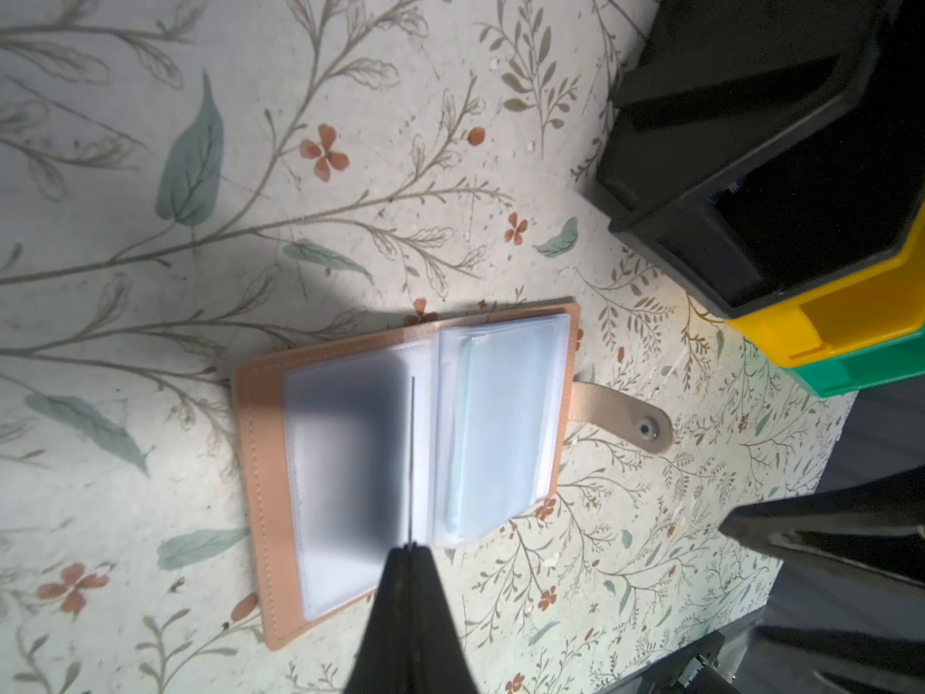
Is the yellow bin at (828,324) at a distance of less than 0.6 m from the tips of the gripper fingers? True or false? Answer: true
